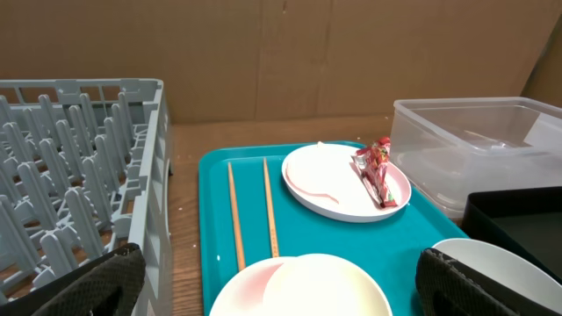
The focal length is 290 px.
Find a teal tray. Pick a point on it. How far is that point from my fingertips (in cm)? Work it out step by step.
Where the fingertips would meet: pixel (279, 259), depth ≈ 9.5 cm
Teal tray: pixel (381, 245), depth ≈ 33.0 cm
Forward = object depth − fingertip depth = 33.0 − 9.5 = 23.5 cm
Right of the fingertips ≈ 11.7 cm
Down from the fingertips ≈ 6.7 cm
Straight-line distance = √(forward² + right² + down²) = √(23.5² + 11.7² + 6.7²) = 27.1 cm
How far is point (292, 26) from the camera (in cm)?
55.2
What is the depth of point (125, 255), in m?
0.09
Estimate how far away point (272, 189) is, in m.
0.41
